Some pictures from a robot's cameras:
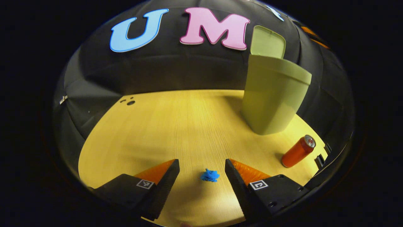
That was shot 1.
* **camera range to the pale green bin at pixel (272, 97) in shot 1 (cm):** 22.7
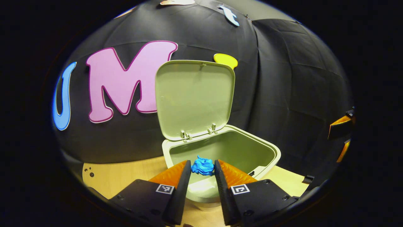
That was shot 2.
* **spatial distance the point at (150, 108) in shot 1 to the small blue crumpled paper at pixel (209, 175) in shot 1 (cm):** 38.9
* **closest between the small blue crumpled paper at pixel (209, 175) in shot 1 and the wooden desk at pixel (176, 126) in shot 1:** small blue crumpled paper
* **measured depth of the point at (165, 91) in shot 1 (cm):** 56.9
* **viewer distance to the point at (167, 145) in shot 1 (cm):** 25.6
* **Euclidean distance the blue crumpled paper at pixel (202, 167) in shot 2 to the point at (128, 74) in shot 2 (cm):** 36.3
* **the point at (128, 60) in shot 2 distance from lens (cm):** 22.0
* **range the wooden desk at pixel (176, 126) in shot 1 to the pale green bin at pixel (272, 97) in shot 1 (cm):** 31.3
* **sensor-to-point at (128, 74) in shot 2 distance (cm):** 24.4
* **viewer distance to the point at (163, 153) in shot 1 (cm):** 23.3
